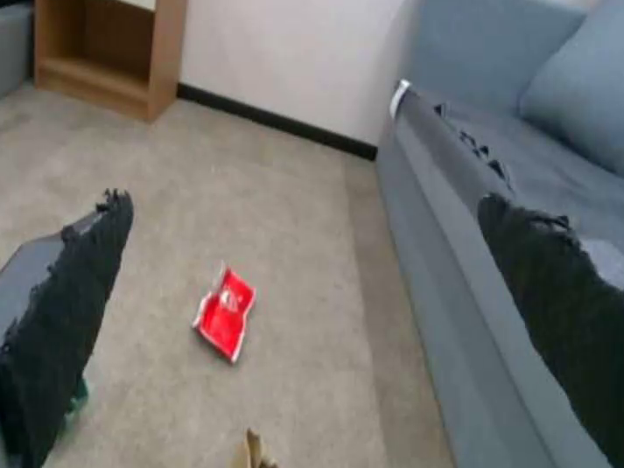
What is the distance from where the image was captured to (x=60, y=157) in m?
1.02

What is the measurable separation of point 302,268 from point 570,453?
0.61 m

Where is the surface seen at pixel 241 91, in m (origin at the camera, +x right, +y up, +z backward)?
(-0.280, 0.425, -1.652)

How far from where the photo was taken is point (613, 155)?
3.433 feet

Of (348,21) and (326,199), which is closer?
(326,199)

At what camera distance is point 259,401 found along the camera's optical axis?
658 mm

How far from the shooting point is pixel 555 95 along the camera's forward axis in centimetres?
128.6

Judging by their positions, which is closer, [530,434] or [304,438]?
[530,434]

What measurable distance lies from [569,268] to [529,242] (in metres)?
0.01

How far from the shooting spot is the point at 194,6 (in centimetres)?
155.2

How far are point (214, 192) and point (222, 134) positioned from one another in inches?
15.53

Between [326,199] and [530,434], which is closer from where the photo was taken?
[530,434]

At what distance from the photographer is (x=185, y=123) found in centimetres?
145.1

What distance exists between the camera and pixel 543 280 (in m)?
0.10

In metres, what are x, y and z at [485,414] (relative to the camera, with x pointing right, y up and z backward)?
(0.236, -0.185, -0.615)

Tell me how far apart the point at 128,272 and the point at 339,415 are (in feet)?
1.42

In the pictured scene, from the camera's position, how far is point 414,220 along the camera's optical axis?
41.12 inches

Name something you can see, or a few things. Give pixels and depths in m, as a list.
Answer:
- paper bag (254, 457): 0.506 m
- red packet (225, 313): 0.723 m
